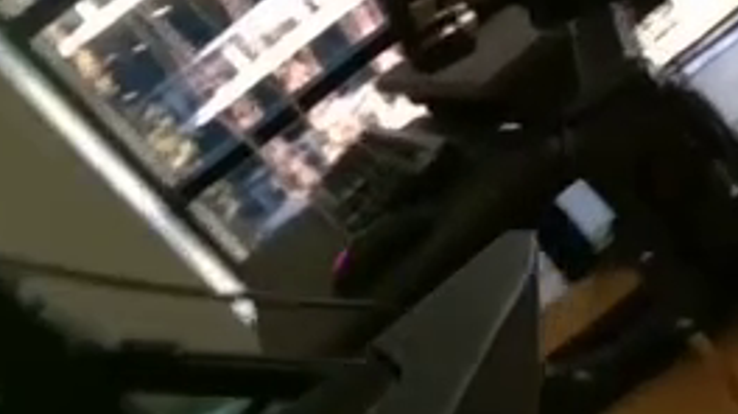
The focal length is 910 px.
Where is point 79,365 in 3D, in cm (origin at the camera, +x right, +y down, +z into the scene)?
(-15.7, 8.7, 57.6)

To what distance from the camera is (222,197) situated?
378.0 centimetres

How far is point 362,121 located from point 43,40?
3.859ft

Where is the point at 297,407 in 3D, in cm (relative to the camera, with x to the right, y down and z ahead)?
(-0.4, 1.4, 6.9)

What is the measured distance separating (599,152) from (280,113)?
3.15 metres

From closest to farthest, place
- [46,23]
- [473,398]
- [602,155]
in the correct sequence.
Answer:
[473,398] → [602,155] → [46,23]

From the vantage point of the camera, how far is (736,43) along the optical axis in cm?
332.6

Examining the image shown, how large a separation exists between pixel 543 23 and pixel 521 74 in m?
0.50

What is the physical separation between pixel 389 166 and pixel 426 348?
1032 millimetres

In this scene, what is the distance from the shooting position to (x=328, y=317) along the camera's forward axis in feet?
2.95

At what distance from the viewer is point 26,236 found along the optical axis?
3609 mm

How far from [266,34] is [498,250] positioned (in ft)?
11.52

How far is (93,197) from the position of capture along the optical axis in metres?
3.57

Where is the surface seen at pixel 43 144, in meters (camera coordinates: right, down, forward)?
(-1.107, -0.238, 3.510)

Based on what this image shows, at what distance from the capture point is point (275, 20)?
350.2cm

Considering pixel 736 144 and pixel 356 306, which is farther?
pixel 356 306

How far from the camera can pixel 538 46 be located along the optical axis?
2.898ft

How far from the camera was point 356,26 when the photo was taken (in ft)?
11.42

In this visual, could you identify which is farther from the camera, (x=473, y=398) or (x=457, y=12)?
(x=457, y=12)

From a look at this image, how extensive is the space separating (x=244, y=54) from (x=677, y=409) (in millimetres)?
3182

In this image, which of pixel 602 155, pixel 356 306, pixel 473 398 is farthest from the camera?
pixel 356 306

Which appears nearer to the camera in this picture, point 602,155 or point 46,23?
point 602,155

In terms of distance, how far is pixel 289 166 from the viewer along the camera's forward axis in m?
3.71
